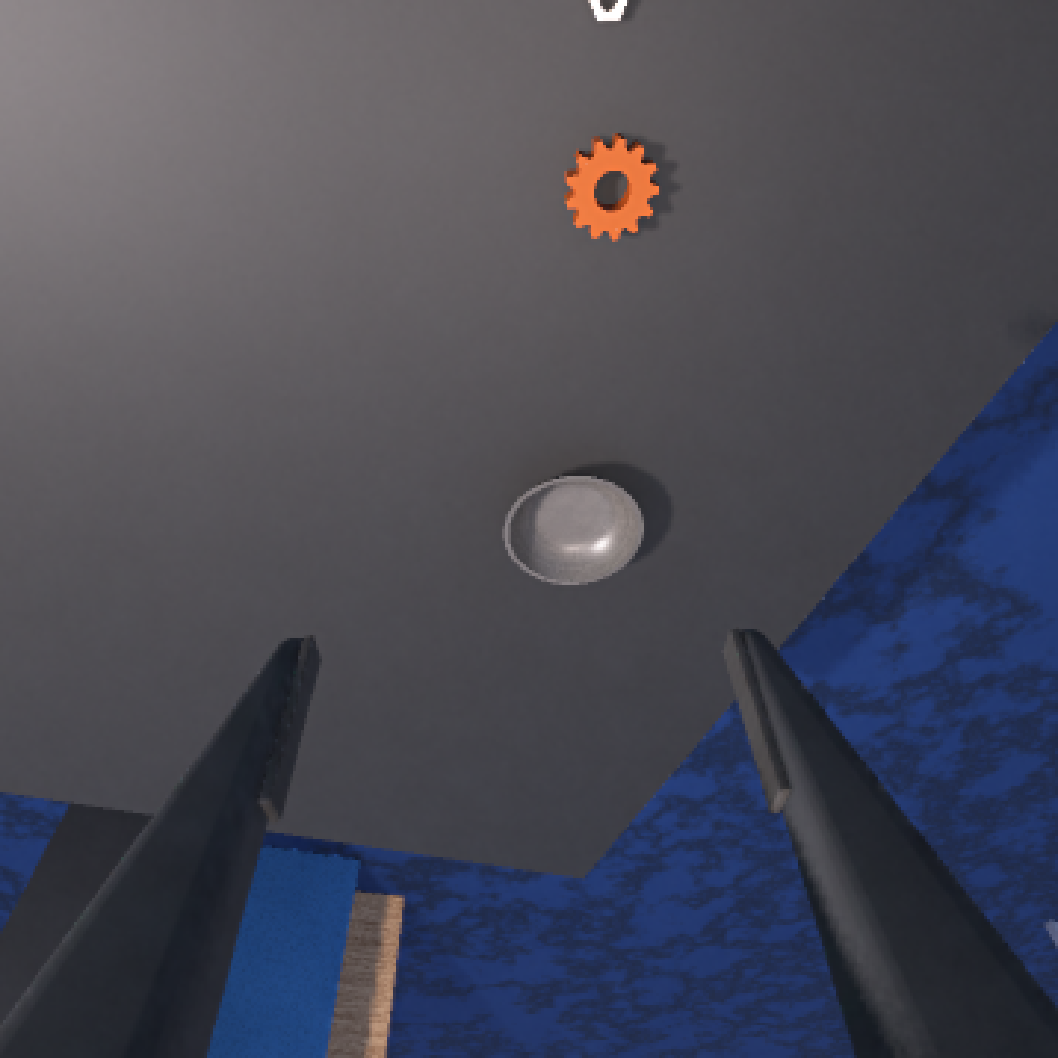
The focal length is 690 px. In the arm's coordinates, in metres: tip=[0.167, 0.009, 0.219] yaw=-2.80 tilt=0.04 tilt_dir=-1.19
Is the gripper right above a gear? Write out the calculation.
Gear: pixel (595, 169)
Where the gripper would land: (515, 216)
Error right in the picture ≈ 0.035 m
Error up in the picture ≈ 0.020 m
Picture right, in the arm's axes = (cos(yaw), sin(yaw)) = (cos(-2.80), sin(-2.80)) = (-0.942, -0.335)
Picture up, in the arm's axes = (-sin(yaw), cos(yaw)) = (0.335, -0.942)
Move = error right × picture right + error up × picture up = 0.035 × (-0.942, -0.335) + 0.020 × (0.335, -0.942) = (-0.026, -0.031) m
Goal = tip + move = (0.167, 0.009) + (-0.026, -0.031) = (0.141, -0.022) m
Distance to move = √((-0.026)² + (-0.031)²) = 0.040 m
Lined up (within 0.02 m)? 0.040 ≥ 0.02, so no
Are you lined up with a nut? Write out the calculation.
Nut: pixel (619, 7)
Where the gripper would land: (515, 216)
Error right in the picture ≈ 0.042 m
Error up in the picture ≈ 0.075 m
Picture right, in the arm's axes = (cos(yaw), sin(yaw)) = (cos(-2.80), sin(-2.80)) = (-0.942, -0.335)
Picture up, in the arm's axes = (-sin(yaw), cos(yaw)) = (0.335, -0.942)
Move = error right × picture right + error up × picture up = 0.042 × (-0.942, -0.335) + 0.075 × (0.335, -0.942) = (-0.014, -0.085) m
Goal = tip + move = (0.167, 0.009) + (-0.014, -0.085) = (0.153, -0.076) m
Distance to move = √((-0.014)² + (-0.085)²) = 0.086 m
Lined up (within 0.02 m)? 0.086 ≥ 0.02, so no
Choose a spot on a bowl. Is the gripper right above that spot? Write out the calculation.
Bowl: pixel (574, 530)
Where the gripper would land: (515, 216)
Error right in the picture ≈ 0.034 m
Error up in the picture ≈ -0.184 m
Picture right, in the arm's axes = (cos(yaw), sin(yaw)) = (cos(-2.80), sin(-2.80)) = (-0.942, -0.335)
Picture up, in the arm's axes = (-sin(yaw), cos(yaw)) = (0.335, -0.942)
Move = error right × picture right + error up × picture up = 0.034 × (-0.942, -0.335) + (-0.184) × (0.335, -0.942) = (-0.094, 0.162) m
Goal = tip + move = (0.167, 0.009) + (-0.094, 0.162) = (0.073, 0.171) m
Distance to move = √((-0.094)² + 0.162²) = 0.187 m
Lined up (within 0.02 m)? 0.187 ≥ 0.02, so no
